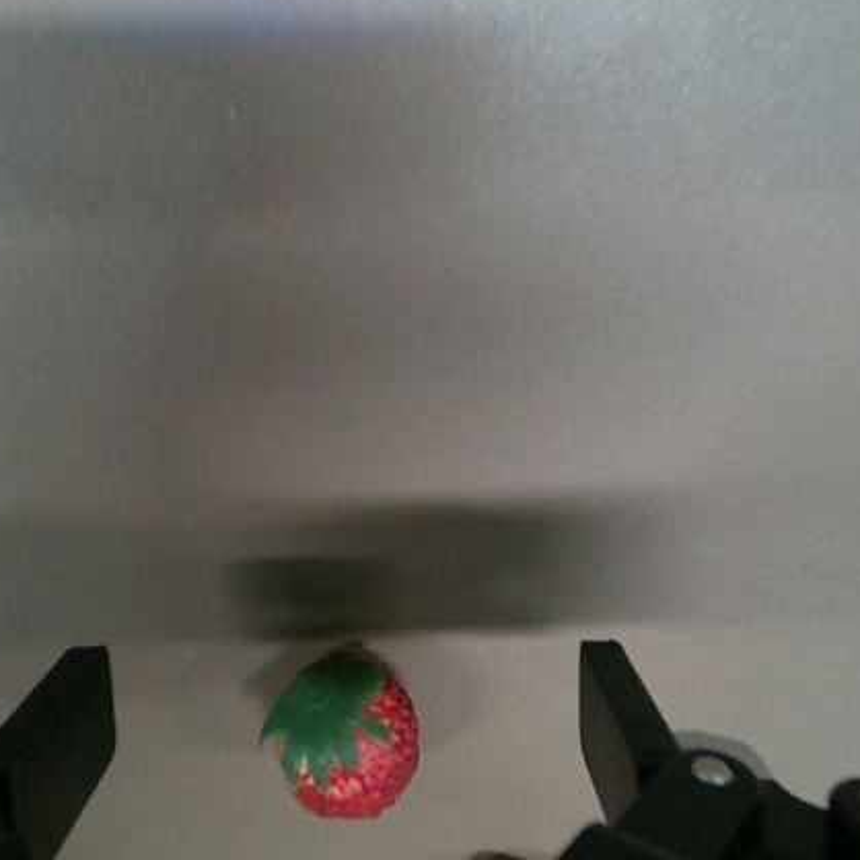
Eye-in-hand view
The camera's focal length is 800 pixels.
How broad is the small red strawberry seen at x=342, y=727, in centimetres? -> about 2.9 centimetres
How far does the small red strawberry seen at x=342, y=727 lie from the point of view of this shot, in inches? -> about 6.3 inches
